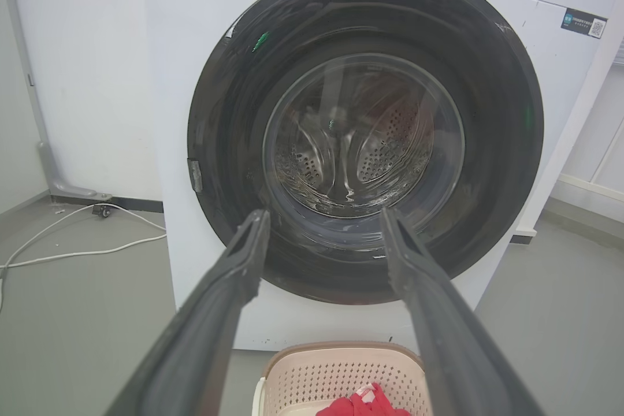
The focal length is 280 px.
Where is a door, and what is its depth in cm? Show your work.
Location: (500, 145)
Endpoints: (188, 152), (541, 152)
Size in the image = 541 - 188 = 353 px
Physical size ≈ 47.9 cm
Distance from the camera = focal length * physical size / size in the image = 280 * 47.9 / 353 = 38.0 cm
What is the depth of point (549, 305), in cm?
91.7
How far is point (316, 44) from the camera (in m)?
0.344
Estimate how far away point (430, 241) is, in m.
0.463
